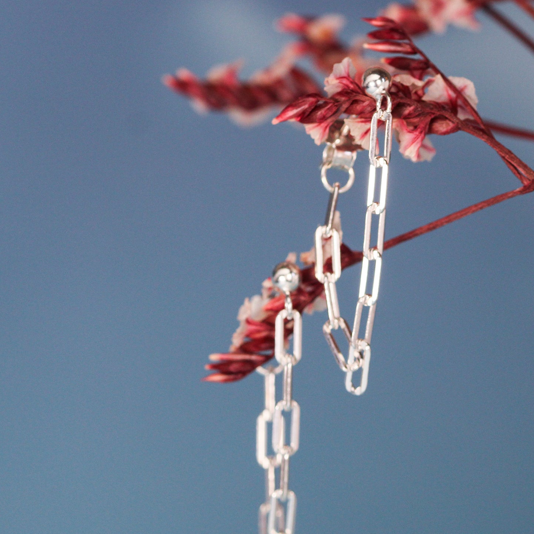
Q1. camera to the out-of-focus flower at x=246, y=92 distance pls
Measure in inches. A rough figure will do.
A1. Approximately 5 inches.

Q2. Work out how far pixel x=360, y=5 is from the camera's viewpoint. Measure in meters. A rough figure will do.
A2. Approximately 0.16 meters.

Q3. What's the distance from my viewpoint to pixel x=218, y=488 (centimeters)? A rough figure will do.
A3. Approximately 16 centimeters.

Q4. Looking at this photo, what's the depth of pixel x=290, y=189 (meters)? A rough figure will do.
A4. Approximately 0.16 meters.

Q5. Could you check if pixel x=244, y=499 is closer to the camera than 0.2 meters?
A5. Yes.

